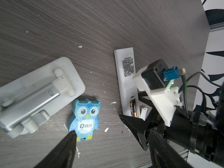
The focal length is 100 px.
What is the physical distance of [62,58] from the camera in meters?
0.148

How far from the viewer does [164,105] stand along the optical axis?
16.2 cm

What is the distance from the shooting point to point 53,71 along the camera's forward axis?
140mm

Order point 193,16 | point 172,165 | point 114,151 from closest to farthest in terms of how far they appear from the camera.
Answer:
point 172,165 < point 114,151 < point 193,16

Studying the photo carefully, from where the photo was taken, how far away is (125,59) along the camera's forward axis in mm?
218

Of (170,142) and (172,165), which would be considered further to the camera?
(170,142)

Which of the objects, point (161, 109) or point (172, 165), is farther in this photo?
point (161, 109)

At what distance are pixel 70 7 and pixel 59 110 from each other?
16.1 cm

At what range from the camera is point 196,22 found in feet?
1.514

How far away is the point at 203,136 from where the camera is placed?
0.443 feet

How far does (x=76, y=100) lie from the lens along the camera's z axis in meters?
0.168

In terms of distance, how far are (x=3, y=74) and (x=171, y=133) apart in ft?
0.843

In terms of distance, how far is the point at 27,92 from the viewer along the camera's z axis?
0.128m

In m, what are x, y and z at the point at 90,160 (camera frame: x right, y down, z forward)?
(-0.046, 0.156, 0.216)

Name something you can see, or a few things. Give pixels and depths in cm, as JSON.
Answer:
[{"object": "grey-white stand", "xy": [32, 94], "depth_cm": 12.6}, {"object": "batteries", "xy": [133, 108], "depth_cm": 24.2}]

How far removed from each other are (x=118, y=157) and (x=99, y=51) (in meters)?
0.257

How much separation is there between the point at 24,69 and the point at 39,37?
0.158 feet

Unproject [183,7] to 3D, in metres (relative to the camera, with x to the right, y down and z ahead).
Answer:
(0.276, -0.277, 0.368)
